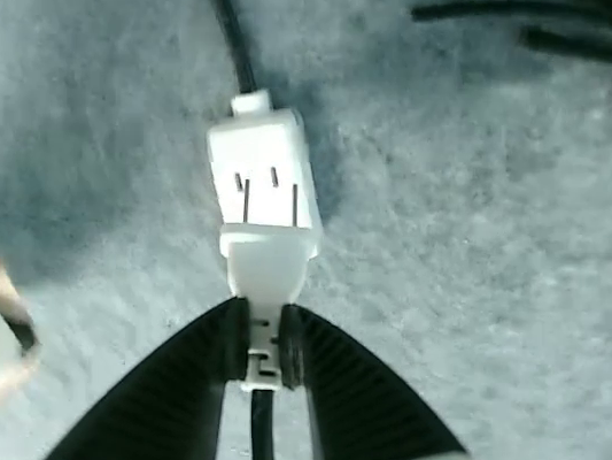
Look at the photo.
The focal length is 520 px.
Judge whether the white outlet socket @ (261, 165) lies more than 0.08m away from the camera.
Yes.
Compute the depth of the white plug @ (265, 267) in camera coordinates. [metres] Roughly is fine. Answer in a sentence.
Seen from the camera, the white plug @ (265, 267) lies at a depth of 0.13m.
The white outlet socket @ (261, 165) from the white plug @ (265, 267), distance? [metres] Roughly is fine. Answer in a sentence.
The actual distance between the white outlet socket @ (261, 165) and the white plug @ (265, 267) is close to 0.04m.
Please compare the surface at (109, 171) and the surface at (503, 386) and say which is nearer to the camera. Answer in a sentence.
Of the surface at (109, 171) and the surface at (503, 386), the shallower in depth is the surface at (109, 171).
